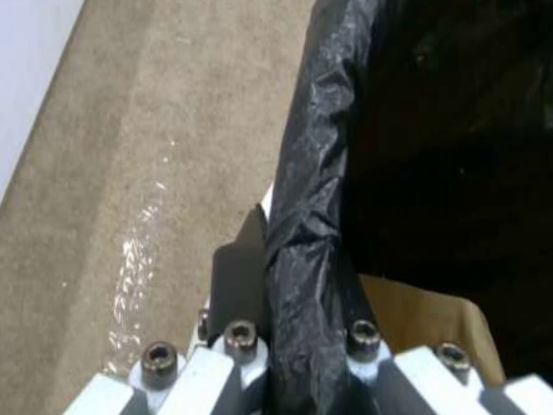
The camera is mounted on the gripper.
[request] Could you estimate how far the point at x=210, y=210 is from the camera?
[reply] roughly 61.6cm
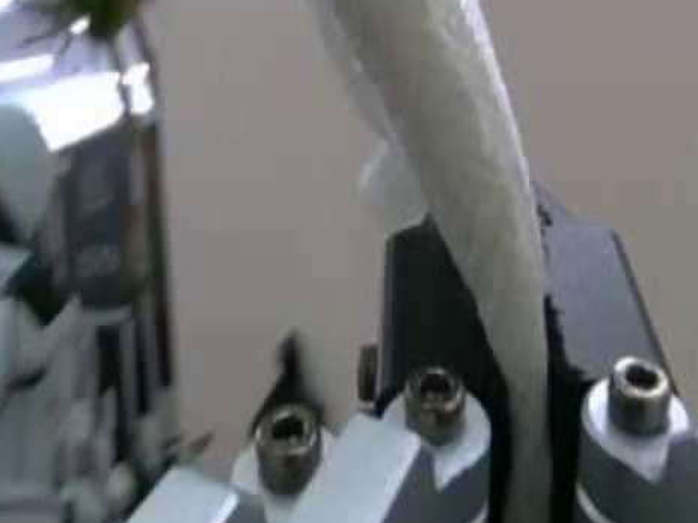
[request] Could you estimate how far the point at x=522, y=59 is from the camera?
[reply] roughly 142.3cm
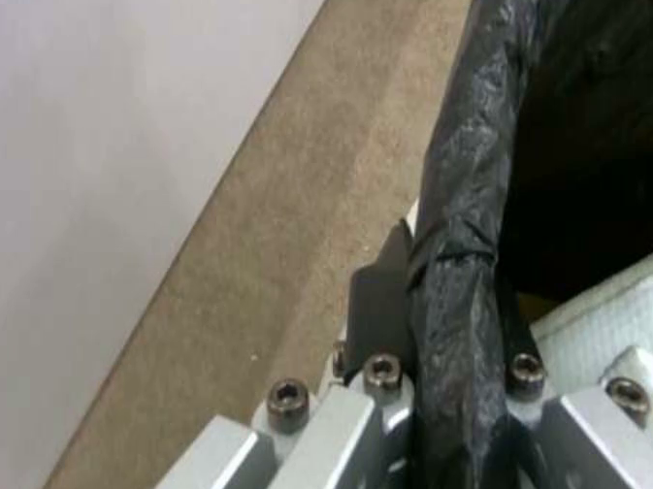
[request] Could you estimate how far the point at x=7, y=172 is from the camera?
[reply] roughly 32.8cm
